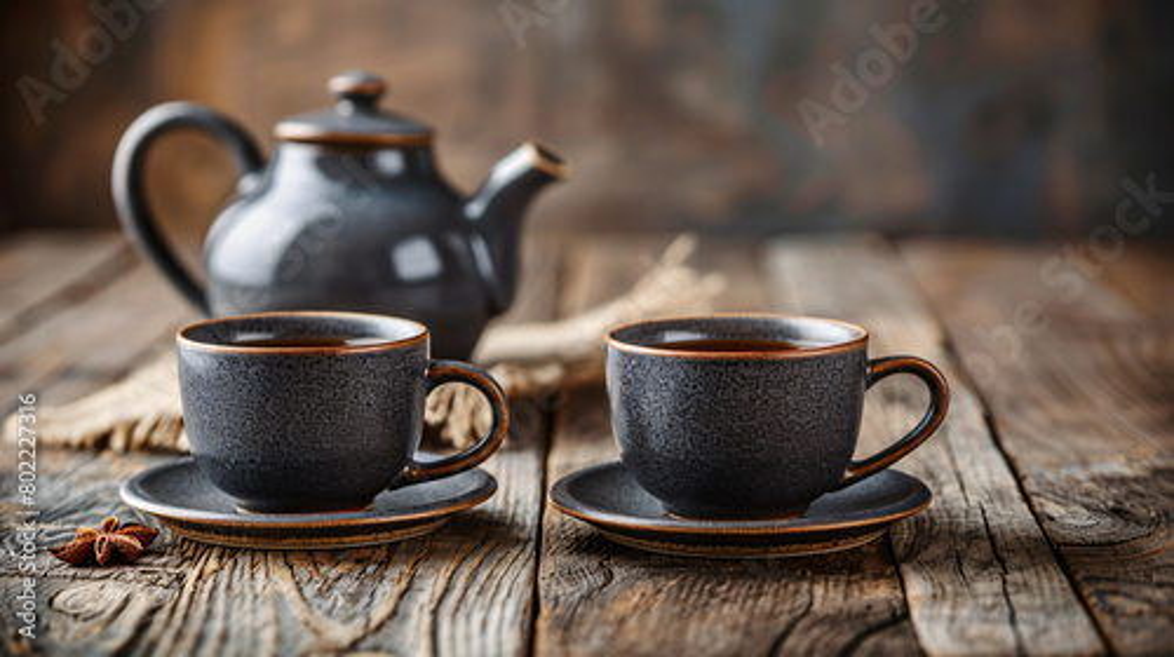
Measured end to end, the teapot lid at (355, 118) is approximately 71 mm.
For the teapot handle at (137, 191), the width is 80 mm.
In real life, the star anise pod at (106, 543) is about 40 mm long.
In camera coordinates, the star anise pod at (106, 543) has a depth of 825 mm.
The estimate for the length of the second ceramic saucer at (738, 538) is 134 mm.
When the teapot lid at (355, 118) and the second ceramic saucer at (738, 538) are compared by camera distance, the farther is the teapot lid.
